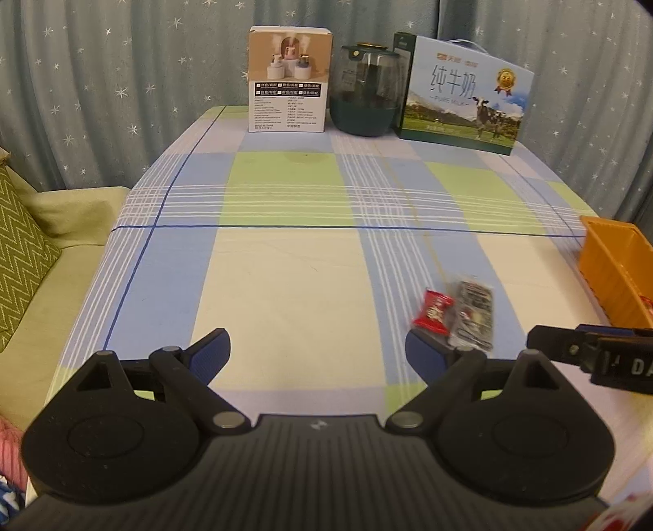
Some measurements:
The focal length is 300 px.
1. Need the farther of the point at (163, 304) and the point at (512, 102) from the camera.
the point at (512, 102)
2. Not the pixel distance, the real one: how far is the point at (531, 264) from the point at (342, 385), in inches?
10.8 inches
3. Work out how far the point at (342, 385) is from the camera's viewpoint. (Unit: inches)
7.8 inches
